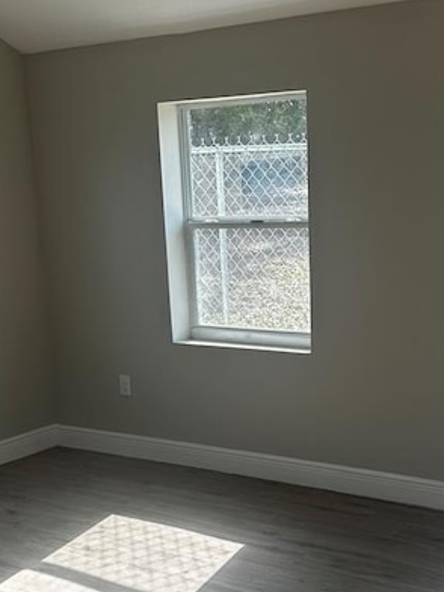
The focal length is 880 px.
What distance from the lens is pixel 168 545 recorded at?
144 inches

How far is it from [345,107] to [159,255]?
1.28 metres

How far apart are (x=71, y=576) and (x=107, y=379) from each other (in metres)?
1.73

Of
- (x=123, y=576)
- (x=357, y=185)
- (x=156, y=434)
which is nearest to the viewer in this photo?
(x=123, y=576)

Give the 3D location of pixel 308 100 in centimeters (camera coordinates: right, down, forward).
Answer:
(39, -86, 406)

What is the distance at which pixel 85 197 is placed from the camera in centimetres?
491

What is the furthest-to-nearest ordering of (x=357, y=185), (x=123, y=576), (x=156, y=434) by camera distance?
(x=156, y=434)
(x=357, y=185)
(x=123, y=576)

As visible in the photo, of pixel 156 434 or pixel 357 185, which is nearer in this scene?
pixel 357 185

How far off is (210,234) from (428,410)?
1.48m

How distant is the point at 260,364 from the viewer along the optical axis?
4427 mm

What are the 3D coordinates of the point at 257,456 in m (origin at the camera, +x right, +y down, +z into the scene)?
(0.18, 0.83, 4.48)

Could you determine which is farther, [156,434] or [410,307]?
[156,434]

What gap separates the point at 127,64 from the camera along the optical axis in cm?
464

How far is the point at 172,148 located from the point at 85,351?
4.15 feet

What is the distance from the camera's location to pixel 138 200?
15.5 ft

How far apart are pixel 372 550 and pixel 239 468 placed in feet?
3.86

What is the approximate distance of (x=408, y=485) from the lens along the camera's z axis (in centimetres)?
399

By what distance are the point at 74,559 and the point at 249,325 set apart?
61.9 inches

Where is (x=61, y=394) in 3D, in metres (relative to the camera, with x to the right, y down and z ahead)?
(-0.95, 0.59, 5.24)

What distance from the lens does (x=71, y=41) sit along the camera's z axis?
15.6 feet

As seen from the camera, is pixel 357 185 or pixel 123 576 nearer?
pixel 123 576

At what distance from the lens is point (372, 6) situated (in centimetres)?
384

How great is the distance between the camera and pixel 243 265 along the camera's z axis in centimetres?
455
